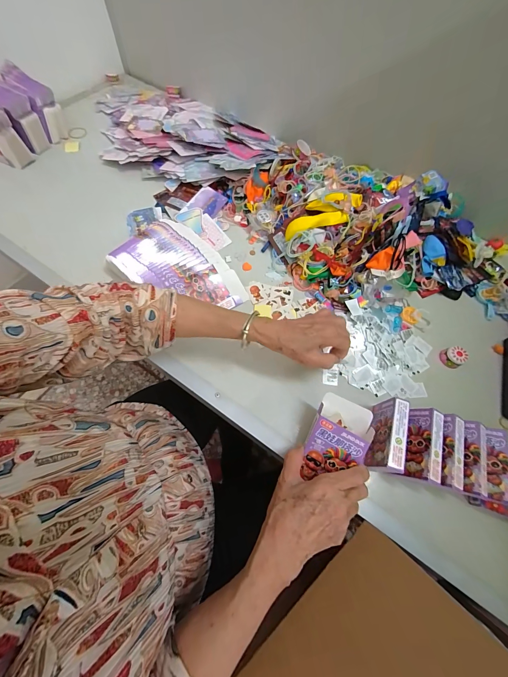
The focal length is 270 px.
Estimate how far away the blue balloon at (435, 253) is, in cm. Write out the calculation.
Endpoints: (432, 234), (431, 277)
Real size ≈ 8.1 cm
Size in the image = sqrt((432 - 431)^2 + (277 - 234)^2) = 43 px
Depth = focal length * real size / size in the image = 270 * 8.1 / 43 = 50.9 cm
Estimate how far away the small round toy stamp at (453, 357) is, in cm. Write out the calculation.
Endpoints: (438, 357), (468, 357)
Real size ≈ 5.0 cm
Size in the image = 468 - 438 = 30 px
Depth = focal length * real size / size in the image = 270 * 5.0 / 30 = 45.0 cm
